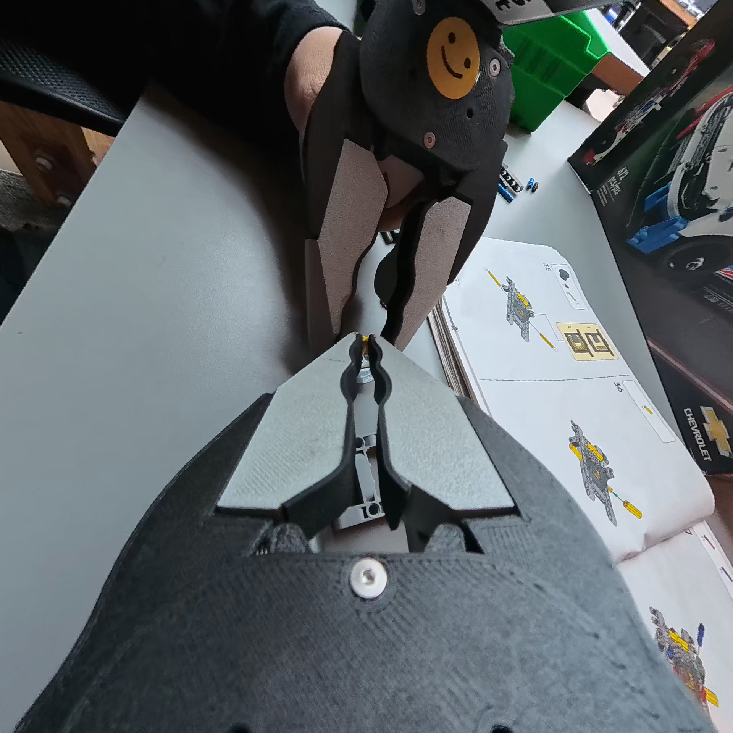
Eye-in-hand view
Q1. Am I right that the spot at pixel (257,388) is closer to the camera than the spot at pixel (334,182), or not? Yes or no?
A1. No.

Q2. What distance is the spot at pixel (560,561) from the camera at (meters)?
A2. Roughly 0.056 metres.

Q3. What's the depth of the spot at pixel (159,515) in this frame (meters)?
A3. Roughly 0.062 metres.

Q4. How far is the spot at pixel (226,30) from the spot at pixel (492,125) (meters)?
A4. Roughly 0.176 metres.

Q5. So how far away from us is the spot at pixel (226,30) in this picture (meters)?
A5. Roughly 0.187 metres.

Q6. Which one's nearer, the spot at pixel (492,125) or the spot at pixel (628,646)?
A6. The spot at pixel (628,646).

